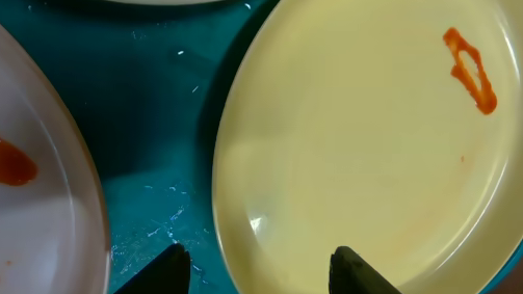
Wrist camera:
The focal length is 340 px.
Which side of the fingers is the pale yellow-green round plate @ (373, 152) on, and how far over, in cm? Round it. Don't use digits. Answer: right: five centimetres
How big is the gap between the gripper tips and the large turquoise plastic tray @ (156, 78), in cm? Round it. Don't use digits. Answer: seven centimetres
Along the gripper's axis, how far is the pale yellow-green round plate @ (373, 152) ahead of the jaws, in cm? Round it. Don't use digits. Answer: seven centimetres
